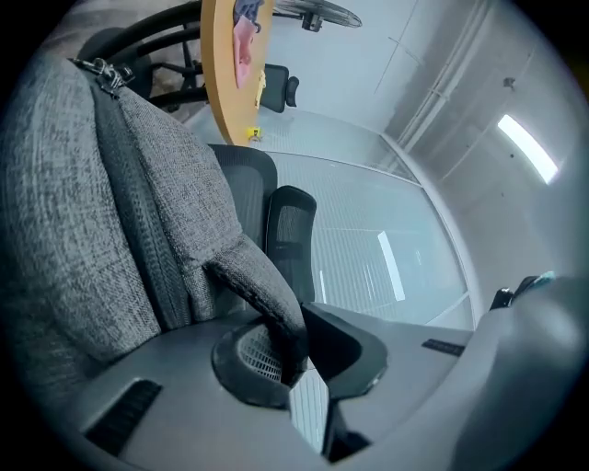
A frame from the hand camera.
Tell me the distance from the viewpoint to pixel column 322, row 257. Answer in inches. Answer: Roughly 21.2in from the viewpoint.
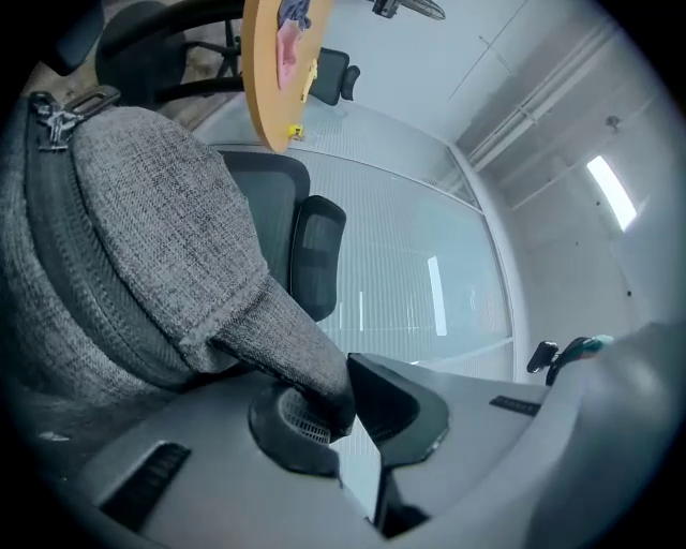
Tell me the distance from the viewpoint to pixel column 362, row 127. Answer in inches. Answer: Roughly 39.4in from the viewpoint.
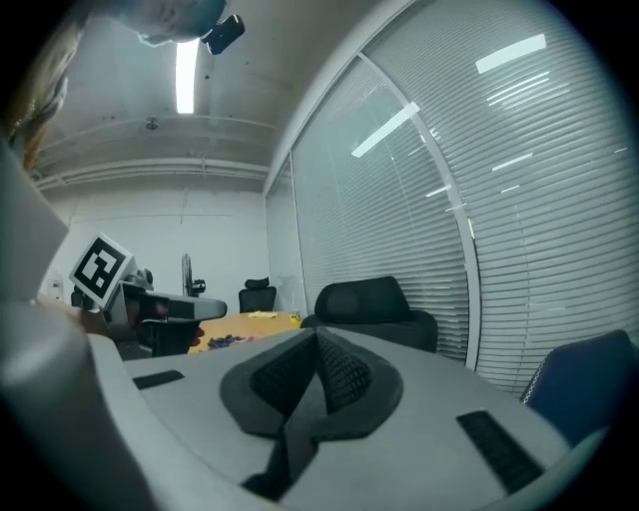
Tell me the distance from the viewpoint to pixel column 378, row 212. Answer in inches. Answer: Roughly 24.1in from the viewpoint.
